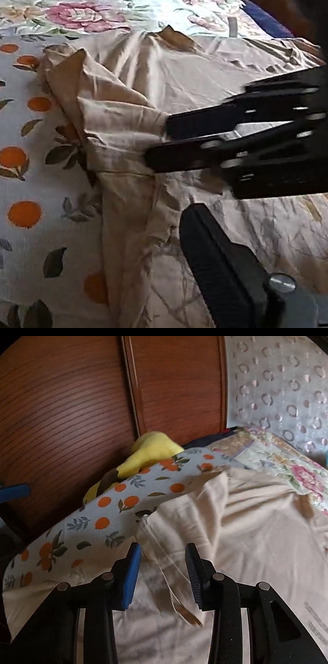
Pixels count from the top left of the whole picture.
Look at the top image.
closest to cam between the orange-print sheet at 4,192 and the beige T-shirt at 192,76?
The orange-print sheet

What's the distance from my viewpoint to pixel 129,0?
124.9 centimeters

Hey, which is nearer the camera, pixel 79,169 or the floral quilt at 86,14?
Pixel 79,169

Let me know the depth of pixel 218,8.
138.8 centimeters

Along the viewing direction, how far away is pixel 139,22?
112.6 centimeters

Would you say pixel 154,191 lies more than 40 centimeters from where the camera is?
No

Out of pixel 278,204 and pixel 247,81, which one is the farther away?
Pixel 247,81

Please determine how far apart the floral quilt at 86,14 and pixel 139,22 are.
17.3 centimeters

